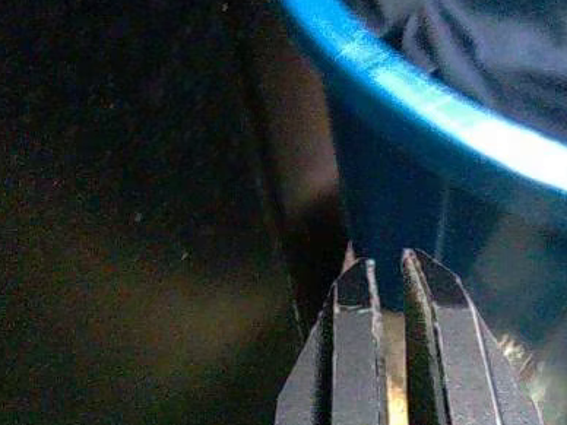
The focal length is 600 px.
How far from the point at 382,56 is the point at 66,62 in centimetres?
11.0

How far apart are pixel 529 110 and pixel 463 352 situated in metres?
0.124

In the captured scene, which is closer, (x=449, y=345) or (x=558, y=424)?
(x=449, y=345)

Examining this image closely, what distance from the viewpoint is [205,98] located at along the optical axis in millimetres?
280

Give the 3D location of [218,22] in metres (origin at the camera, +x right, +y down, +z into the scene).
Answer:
(-0.029, -0.084, 0.264)

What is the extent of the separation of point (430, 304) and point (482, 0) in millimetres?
144

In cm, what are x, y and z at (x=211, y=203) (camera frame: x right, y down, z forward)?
(-3.9, -0.5, 32.8)

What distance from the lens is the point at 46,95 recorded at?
202 mm

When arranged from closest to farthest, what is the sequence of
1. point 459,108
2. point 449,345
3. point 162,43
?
1. point 449,345
2. point 459,108
3. point 162,43

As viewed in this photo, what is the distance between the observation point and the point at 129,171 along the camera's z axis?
0.255m

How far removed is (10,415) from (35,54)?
0.460 feet

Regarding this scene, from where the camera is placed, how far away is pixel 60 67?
0.666ft

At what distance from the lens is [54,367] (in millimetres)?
255

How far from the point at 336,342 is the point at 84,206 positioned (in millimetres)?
178

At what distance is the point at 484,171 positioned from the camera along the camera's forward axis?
0.449ft

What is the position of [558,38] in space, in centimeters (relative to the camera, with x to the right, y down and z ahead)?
(8.7, -5.5, 18.3)

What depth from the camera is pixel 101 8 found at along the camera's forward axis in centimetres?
20.6

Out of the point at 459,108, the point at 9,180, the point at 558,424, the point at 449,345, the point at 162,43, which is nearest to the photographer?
the point at 449,345

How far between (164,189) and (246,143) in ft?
0.229

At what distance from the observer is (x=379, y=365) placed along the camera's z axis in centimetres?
8.1

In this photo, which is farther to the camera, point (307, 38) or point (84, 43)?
point (84, 43)

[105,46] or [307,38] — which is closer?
[307,38]

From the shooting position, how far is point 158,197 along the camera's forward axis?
0.281 m
